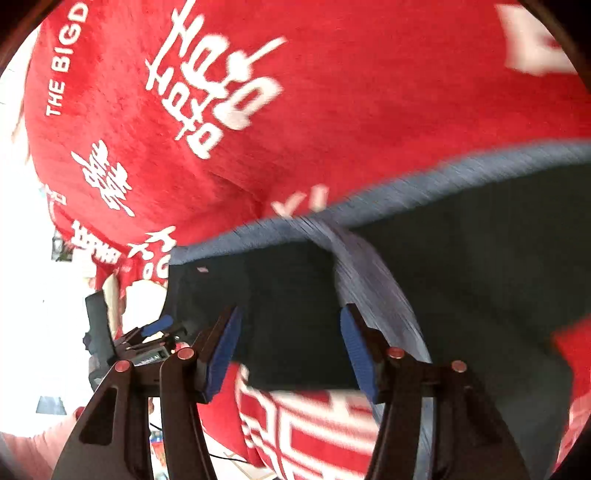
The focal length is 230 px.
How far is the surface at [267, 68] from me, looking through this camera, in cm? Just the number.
14.1
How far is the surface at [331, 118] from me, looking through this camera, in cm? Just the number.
18.1
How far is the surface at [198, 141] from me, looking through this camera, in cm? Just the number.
23.4
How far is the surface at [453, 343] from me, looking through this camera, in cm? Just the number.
12.7
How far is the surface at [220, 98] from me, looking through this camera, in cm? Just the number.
17.6
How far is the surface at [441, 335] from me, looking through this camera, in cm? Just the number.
13.5
